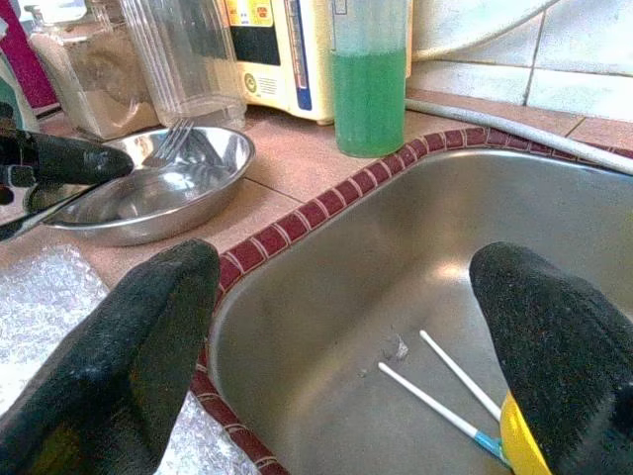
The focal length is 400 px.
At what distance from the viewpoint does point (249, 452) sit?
0.13m

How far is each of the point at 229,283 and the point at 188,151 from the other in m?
0.17

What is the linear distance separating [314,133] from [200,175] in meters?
0.12

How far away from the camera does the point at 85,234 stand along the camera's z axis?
25.0 cm

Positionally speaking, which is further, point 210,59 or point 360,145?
point 210,59

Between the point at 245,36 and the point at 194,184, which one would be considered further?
the point at 245,36

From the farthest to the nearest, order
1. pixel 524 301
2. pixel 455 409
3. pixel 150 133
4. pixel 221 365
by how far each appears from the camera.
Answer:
pixel 150 133 > pixel 455 409 > pixel 221 365 > pixel 524 301

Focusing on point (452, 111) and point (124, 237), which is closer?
point (124, 237)

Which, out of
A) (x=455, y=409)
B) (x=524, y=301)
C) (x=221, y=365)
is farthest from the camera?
(x=455, y=409)

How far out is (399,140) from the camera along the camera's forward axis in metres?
0.34

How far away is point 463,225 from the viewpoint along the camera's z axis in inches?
14.64

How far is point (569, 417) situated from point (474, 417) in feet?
0.89

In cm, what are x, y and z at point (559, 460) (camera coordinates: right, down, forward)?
(4.2, 3.9, 6.8)

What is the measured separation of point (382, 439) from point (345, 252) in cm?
14.4

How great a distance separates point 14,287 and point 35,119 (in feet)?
0.97

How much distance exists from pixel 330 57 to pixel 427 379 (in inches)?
10.77

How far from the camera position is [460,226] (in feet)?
1.22

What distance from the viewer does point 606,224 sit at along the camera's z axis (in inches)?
12.13

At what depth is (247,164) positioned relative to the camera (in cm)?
29.1

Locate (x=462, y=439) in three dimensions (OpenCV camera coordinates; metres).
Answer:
(0.108, 0.151, 0.289)

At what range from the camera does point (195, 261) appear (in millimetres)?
85

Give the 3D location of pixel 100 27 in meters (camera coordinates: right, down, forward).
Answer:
(-0.195, -0.189, 0.358)

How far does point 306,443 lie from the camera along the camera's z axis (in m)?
0.30
